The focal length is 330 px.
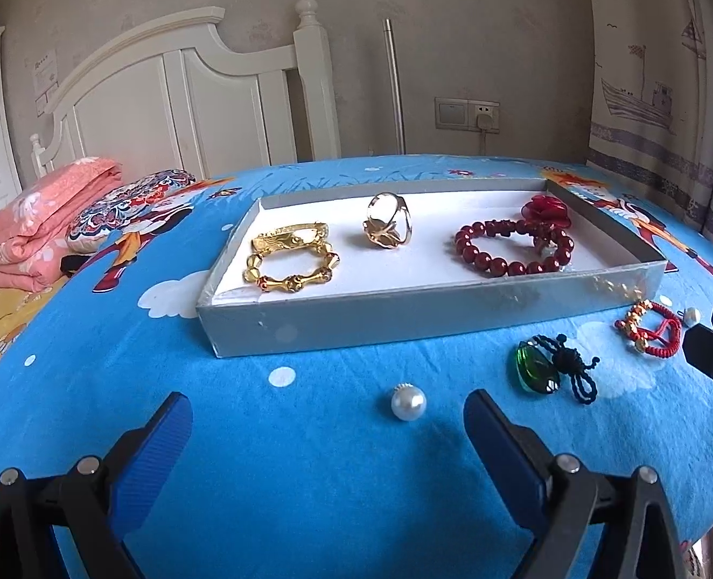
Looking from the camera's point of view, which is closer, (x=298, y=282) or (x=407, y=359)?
(x=407, y=359)

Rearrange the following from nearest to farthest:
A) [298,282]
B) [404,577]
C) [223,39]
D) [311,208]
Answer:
1. [404,577]
2. [298,282]
3. [311,208]
4. [223,39]

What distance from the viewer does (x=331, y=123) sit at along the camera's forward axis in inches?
31.13

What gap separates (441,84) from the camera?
73.1 centimetres

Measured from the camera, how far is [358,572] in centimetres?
7.5

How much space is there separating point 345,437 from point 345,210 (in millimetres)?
211

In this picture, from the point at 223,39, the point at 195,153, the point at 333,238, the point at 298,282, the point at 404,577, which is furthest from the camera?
the point at 195,153

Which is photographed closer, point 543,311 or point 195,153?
point 543,311

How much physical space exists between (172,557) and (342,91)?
37.53 inches

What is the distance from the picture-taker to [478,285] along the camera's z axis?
14.5 cm

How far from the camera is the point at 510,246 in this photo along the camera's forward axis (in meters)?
0.23

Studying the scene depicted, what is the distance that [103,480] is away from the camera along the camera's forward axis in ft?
0.17

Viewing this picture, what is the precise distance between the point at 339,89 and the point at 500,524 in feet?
3.08

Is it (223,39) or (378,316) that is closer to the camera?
(378,316)

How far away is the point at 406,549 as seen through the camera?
0.08 metres

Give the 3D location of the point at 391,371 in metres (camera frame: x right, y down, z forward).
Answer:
(0.016, 0.037, 0.147)

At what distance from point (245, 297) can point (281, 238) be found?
0.06 meters

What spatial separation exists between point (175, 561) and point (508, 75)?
1.01 metres

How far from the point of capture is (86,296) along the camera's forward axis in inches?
9.08

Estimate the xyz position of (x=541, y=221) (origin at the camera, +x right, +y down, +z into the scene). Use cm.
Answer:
(16.5, -6.1, 25.9)

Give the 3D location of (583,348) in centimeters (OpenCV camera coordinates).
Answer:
(12.1, 2.9, 14.4)

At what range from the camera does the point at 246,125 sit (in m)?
0.83

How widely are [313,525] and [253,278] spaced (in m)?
0.16
